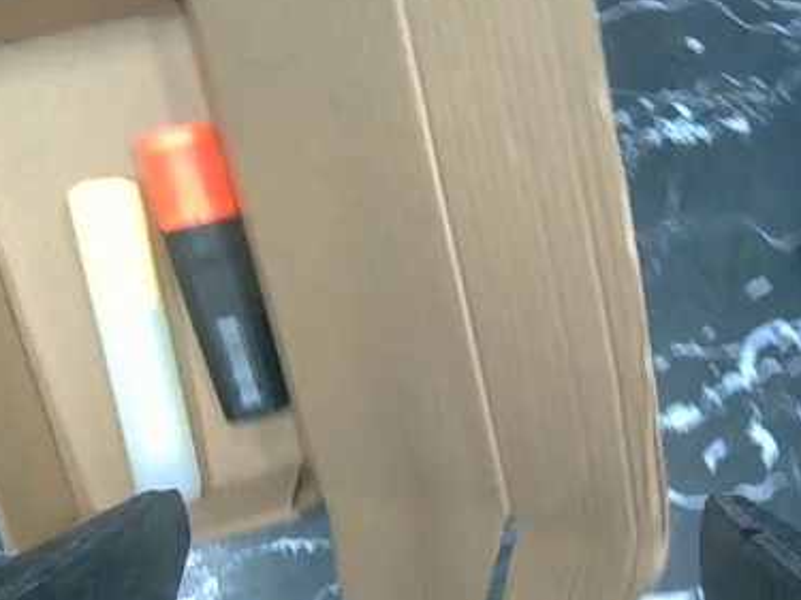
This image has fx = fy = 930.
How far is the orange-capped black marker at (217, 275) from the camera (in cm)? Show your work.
True size ≈ 10.6 cm
Edges: (168, 127), (264, 415)
Size in the image = √((264 - 168)² + (415 - 127)²) = 304 px
Distance from the camera = focal length · true size / size in the image = 930 · 10.6 / 304 = 32.4 cm
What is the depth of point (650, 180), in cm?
37.1
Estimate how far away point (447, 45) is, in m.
0.197
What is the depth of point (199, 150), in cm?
32.0
